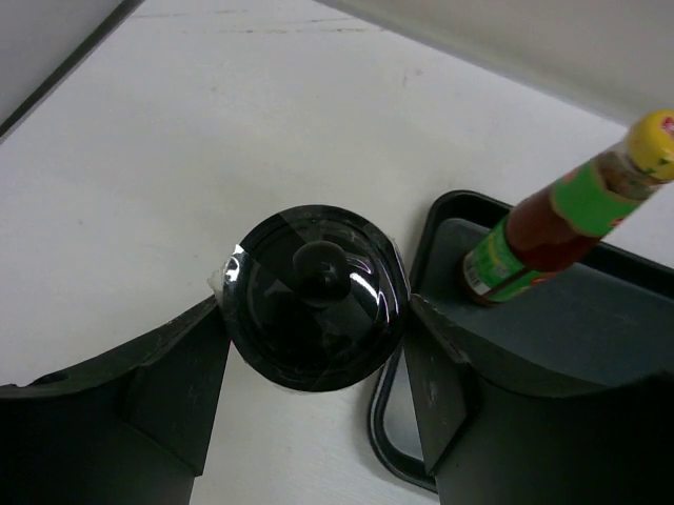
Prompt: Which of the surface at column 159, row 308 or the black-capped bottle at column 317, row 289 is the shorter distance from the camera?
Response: the black-capped bottle at column 317, row 289

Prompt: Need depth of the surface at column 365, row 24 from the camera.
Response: 466 millimetres

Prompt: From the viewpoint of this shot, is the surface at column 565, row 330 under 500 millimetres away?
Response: yes

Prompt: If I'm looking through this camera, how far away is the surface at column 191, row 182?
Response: 359 millimetres

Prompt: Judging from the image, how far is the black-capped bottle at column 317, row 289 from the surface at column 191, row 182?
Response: 283 millimetres

